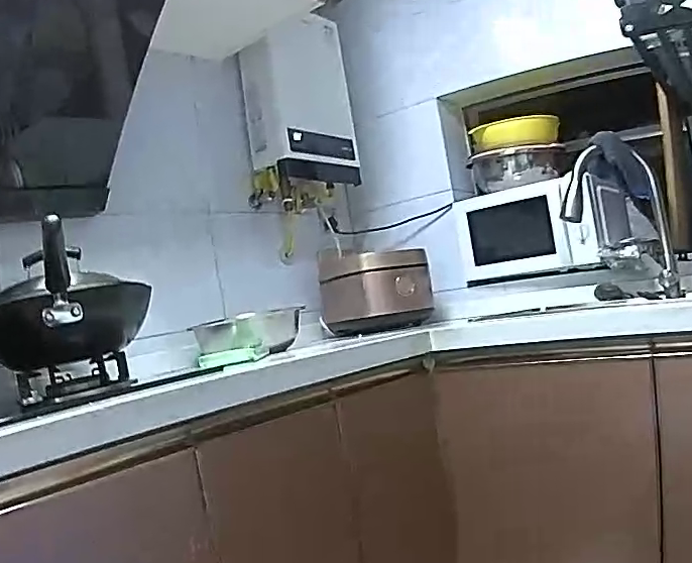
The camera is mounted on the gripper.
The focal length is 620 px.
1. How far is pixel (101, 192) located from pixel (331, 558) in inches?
Approximately 35.1 in.
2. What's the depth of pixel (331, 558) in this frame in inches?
Approximately 36.1 in.
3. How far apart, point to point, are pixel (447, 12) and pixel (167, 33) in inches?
Approximately 33.0 in.
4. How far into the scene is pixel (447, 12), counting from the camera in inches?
Approximately 70.4 in.
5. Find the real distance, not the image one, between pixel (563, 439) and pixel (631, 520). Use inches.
Approximately 7.8 in.
